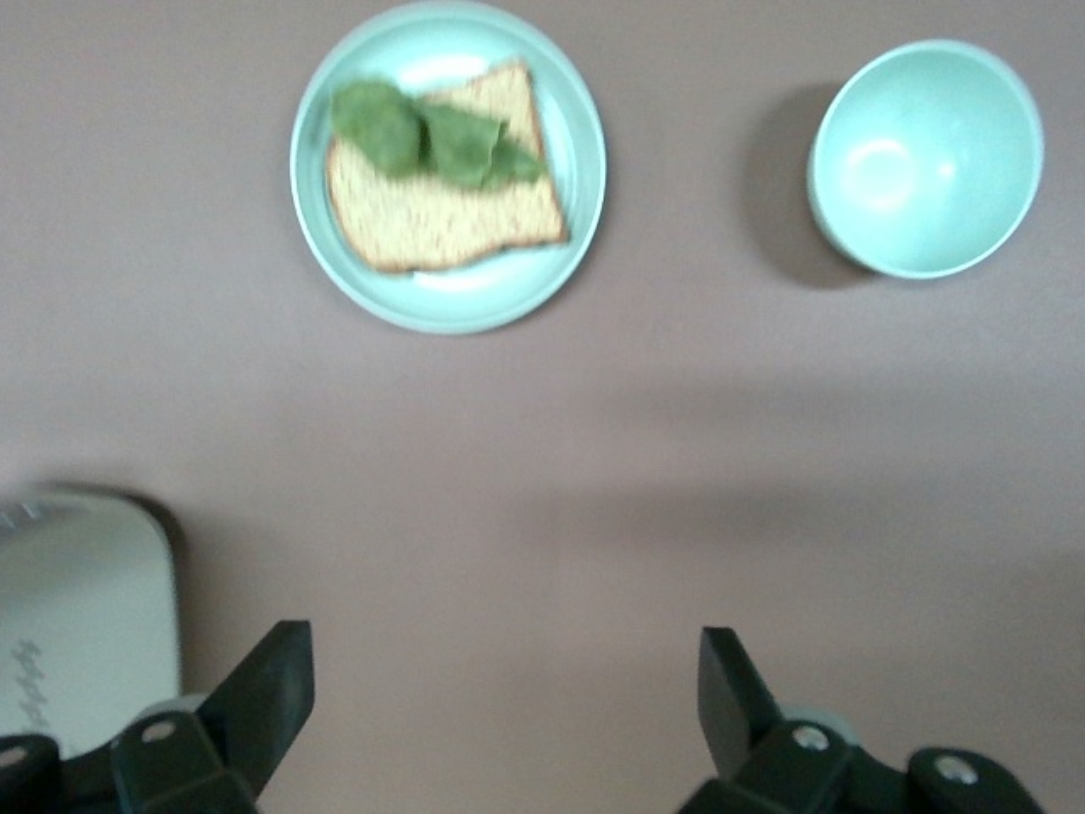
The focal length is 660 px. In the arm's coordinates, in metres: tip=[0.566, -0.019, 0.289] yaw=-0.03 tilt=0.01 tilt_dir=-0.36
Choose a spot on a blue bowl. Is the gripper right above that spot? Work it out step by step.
Blue bowl: pixel (924, 168)
Going straight down, the gripper lands at: (528, 464)
Gap right in the image ≈ 0.263 m
Gap up in the image ≈ 0.193 m
Image right, in the arm's axes = (cos(yaw), sin(yaw)) = (cos(-0.03), sin(-0.03)) = (1.000, -0.030)
Image up, in the arm's axes = (-sin(yaw), cos(yaw)) = (0.030, 1.000)
Move = gap right × image right + gap up × image up = 0.263 × (1.000, -0.030) + 0.193 × (0.030, 1.000) = (0.269, 0.185) m
Goal = tip + move = (0.566, -0.019) + (0.269, 0.185) = (0.835, 0.166) m
Distance to move = √(0.269² + 0.185²) = 0.326 m
Lined up (within 0.02 m)? 0.326 ≥ 0.02, so no
